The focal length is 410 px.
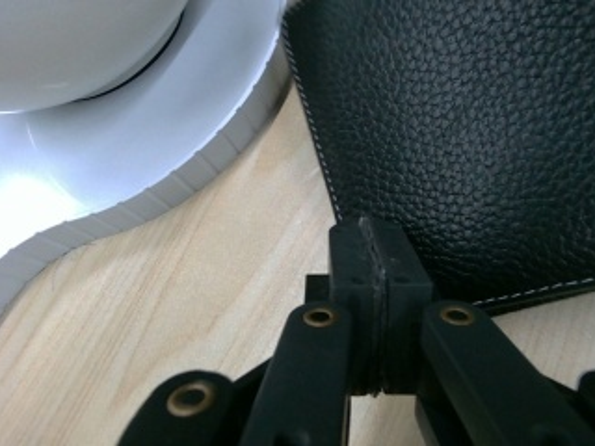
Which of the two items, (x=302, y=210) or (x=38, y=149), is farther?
(x=38, y=149)

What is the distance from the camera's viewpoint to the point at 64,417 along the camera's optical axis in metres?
0.132

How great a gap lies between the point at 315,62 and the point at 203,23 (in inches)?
1.98

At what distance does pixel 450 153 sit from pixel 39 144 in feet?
0.481

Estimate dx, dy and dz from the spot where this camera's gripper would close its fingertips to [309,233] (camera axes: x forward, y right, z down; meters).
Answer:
(0.017, -0.015, -0.004)

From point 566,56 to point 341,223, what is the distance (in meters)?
0.061

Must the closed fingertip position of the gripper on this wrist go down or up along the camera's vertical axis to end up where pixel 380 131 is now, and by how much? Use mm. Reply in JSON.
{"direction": "up", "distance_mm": 30}

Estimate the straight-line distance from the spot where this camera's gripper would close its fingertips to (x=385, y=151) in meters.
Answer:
0.029

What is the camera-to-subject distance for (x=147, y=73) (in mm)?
154

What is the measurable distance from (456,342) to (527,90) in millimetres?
58

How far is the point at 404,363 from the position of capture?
0.075m

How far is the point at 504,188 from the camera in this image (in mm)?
83

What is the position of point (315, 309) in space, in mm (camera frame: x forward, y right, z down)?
(72, 3, 16)

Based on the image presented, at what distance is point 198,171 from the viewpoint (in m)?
0.140

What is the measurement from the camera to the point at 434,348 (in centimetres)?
6.3

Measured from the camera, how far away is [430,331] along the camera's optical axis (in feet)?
0.212

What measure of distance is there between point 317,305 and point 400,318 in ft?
0.051

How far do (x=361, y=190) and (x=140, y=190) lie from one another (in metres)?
0.076

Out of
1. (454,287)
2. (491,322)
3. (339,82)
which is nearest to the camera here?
(491,322)

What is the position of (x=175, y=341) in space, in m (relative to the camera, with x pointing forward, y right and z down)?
(0.130, -0.038, 0.037)

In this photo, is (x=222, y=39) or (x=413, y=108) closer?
(x=413, y=108)

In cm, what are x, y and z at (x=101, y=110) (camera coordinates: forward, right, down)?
(15.4, -7.2, -4.1)

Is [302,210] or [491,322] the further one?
[302,210]

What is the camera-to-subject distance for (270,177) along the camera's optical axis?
0.460 ft

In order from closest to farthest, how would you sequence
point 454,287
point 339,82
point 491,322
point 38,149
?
point 491,322 < point 454,287 < point 339,82 < point 38,149

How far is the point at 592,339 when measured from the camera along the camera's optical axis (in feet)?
0.318

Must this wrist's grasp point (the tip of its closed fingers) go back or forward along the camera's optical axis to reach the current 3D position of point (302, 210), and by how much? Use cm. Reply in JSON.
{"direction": "forward", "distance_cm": 2.0}
